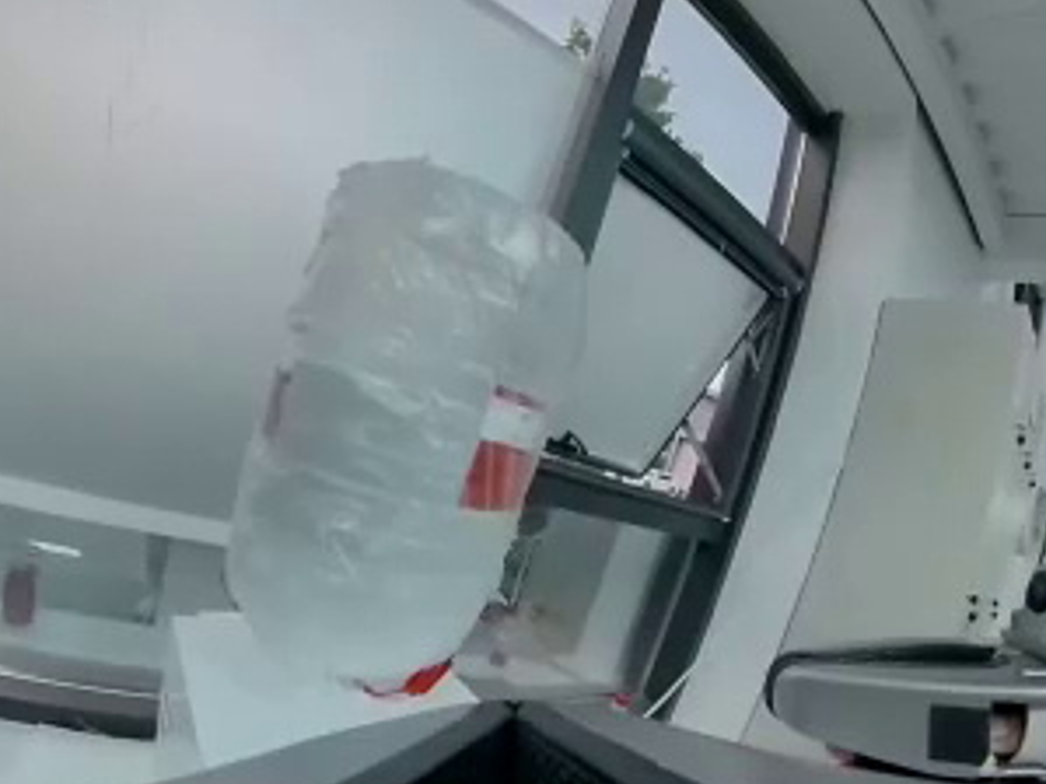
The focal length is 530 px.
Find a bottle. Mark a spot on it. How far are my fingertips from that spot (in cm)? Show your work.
Where the fingertips would meet: pixel (568, 688), depth ≈ 11.0 cm
Bottle: pixel (411, 418), depth ≈ 38.9 cm
Ahead = object depth − fingertip depth = 38.9 − 11.0 = 27.9 cm
Right of the fingertips ≈ -9.8 cm
Down from the fingertips ≈ -7.3 cm
Total distance = √(ahead² + right² + down²) = √(27.9² + (-9.8)² + (-7.3)²) = 30.5 cm
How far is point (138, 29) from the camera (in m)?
0.64
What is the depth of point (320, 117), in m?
0.84
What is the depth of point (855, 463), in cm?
138.6
